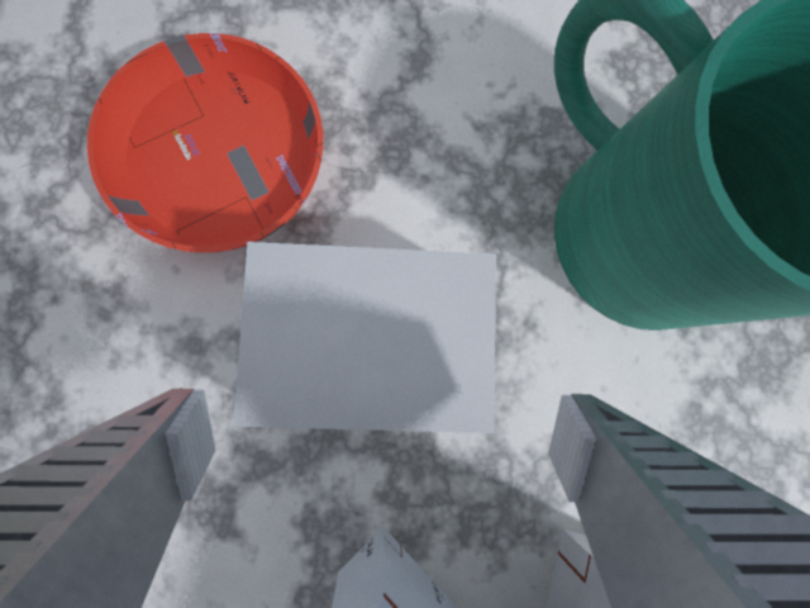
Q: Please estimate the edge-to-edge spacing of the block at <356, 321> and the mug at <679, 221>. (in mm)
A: approximately 36 mm
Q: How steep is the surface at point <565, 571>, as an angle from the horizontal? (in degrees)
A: approximately 90°
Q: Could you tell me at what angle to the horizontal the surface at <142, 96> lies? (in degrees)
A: approximately 60°
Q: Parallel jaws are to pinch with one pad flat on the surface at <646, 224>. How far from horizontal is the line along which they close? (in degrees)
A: approximately 0°
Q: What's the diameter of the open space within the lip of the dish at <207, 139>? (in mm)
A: approximately 77 mm
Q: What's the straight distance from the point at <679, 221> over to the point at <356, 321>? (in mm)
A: approximately 86 mm
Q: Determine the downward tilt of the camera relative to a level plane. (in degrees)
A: approximately 82°
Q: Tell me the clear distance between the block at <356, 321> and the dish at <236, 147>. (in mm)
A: approximately 8 mm
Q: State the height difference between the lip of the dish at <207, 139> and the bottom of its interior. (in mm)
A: approximately 12 mm
